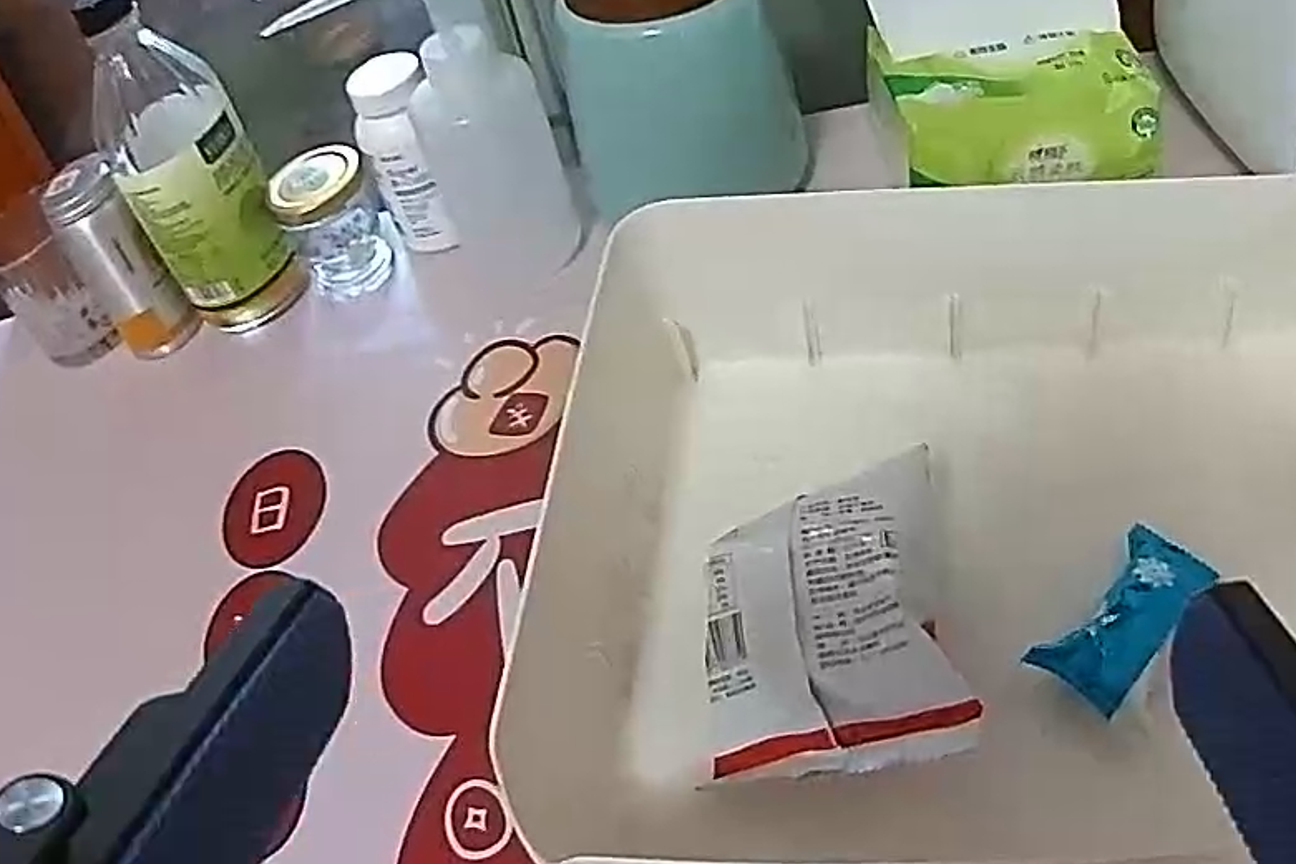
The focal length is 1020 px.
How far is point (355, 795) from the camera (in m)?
0.317
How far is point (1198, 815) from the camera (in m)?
0.271
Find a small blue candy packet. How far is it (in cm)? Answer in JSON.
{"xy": [1119, 626], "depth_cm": 30.3}
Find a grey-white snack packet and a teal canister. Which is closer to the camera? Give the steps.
Grey-white snack packet: at (840, 626), depth: about 29.4 cm
Teal canister: at (682, 68), depth: about 43.1 cm
Compare the depths: 29.4 < 43.1
Answer: grey-white snack packet
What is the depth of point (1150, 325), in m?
0.399
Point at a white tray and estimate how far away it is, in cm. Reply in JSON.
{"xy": [1087, 226], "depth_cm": 36.9}
